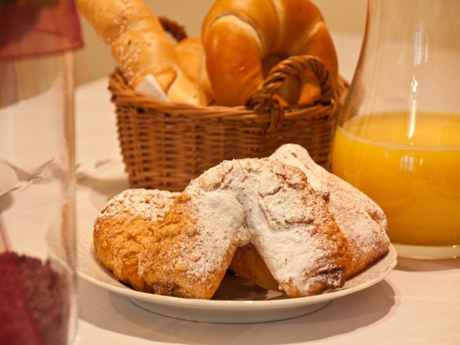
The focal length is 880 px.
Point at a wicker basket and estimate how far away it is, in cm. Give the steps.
Location: (219, 128)
Endpoints: (120, 143), (339, 108)
Size in the image = sqrt((339 - 120)^2 + (143 - 108)^2) = 222 px
Physical size: about 19.6 cm
Distance from the camera = focal length * physical size / size in the image = 880 * 19.6 / 222 = 77.7 cm
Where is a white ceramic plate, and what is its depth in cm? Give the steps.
Location: (228, 294)
Endpoints: (79, 273), (382, 278)
Size in the image = sqrt((382 - 79)^2 + (278 - 273)^2) = 303 px
Physical size: about 19.9 cm
Distance from the camera = focal length * physical size / size in the image = 880 * 19.9 / 303 = 57.8 cm
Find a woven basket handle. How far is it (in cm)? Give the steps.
Location: (292, 70)
Endpoints: (246, 103), (328, 69)
Size in the image = sqrt((328 - 246)^2 + (103 - 69)^2) = 89 px
Physical size: about 7.4 cm
Distance from the camera = focal length * physical size / size in the image = 880 * 7.4 / 89 = 73.2 cm
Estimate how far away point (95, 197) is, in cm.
84.3
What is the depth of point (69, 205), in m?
0.470
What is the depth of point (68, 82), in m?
0.454
